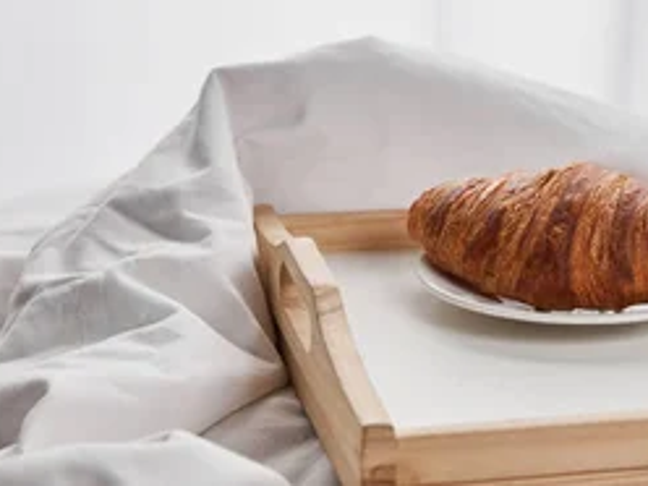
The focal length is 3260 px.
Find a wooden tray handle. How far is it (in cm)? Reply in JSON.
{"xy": [304, 291], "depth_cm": 143.5}
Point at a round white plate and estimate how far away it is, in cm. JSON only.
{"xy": [547, 317], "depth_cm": 149.0}
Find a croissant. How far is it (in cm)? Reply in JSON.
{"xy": [573, 239], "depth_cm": 150.9}
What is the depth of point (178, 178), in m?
1.645
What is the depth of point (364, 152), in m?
1.752
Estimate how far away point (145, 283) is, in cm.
153.3
